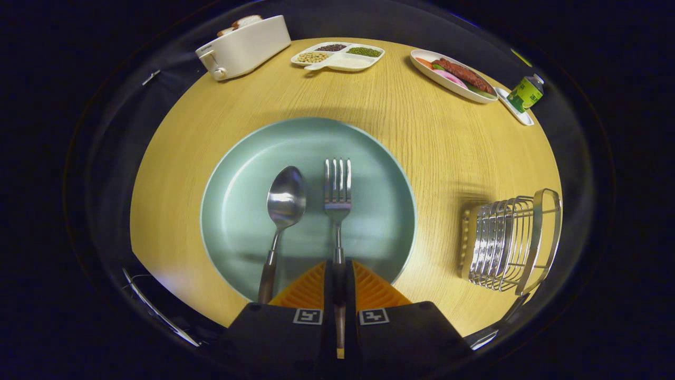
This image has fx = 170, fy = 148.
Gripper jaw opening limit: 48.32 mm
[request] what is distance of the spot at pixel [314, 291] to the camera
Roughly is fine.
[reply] 4 inches
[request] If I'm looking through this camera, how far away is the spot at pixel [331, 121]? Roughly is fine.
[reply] 6 inches
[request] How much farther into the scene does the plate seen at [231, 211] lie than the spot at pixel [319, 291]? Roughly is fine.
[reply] 2 inches
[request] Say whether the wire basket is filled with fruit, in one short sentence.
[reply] No, there is no fruit in the wire basket.
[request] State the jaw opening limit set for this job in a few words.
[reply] 48.32 mm
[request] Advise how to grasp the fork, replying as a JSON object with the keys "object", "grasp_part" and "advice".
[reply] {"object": "fork", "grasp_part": "handle", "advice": "Close the jaws gently around the handle and keep the prongs clear of other items."}
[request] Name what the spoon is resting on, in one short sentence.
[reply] The spoon is resting on the pale green plate.
